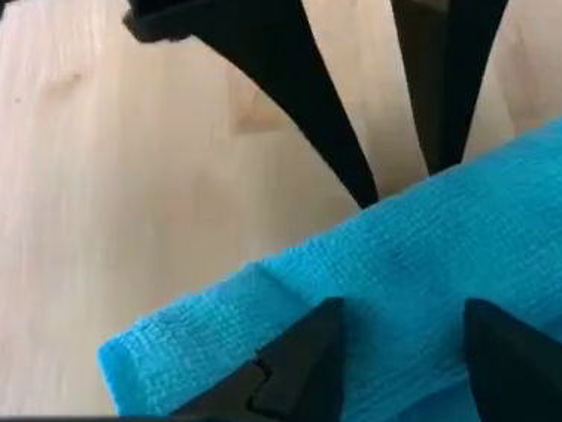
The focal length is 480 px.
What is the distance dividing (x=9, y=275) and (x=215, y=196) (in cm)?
6.2

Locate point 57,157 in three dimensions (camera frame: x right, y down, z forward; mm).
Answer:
(-70, -17, 168)

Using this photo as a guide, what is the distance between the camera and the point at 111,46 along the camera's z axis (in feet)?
0.61

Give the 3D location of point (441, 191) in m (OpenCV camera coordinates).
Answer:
(0.040, -0.005, 0.115)

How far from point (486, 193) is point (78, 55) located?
5.88 inches

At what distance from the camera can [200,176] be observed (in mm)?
156

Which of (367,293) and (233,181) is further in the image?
(233,181)

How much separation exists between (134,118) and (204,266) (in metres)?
0.06

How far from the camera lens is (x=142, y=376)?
0.362 feet

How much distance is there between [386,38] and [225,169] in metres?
0.07

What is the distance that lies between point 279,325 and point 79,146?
99 millimetres

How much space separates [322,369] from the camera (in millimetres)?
75

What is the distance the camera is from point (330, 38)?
0.17 meters

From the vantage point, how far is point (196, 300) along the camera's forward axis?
0.12 metres

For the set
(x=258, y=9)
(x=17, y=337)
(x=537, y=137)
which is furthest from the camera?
(x=17, y=337)

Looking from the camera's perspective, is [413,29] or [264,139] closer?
[413,29]

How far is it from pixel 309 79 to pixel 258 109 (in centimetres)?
5.3

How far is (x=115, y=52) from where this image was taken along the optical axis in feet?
0.60

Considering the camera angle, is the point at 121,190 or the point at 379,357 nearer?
the point at 379,357

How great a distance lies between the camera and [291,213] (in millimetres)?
145

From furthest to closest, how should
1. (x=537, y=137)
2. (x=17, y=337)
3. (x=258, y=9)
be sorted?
1. (x=17, y=337)
2. (x=537, y=137)
3. (x=258, y=9)

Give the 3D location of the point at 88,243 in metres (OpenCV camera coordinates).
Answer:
(-0.056, 0.010, 0.152)

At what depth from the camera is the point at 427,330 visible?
0.338 ft
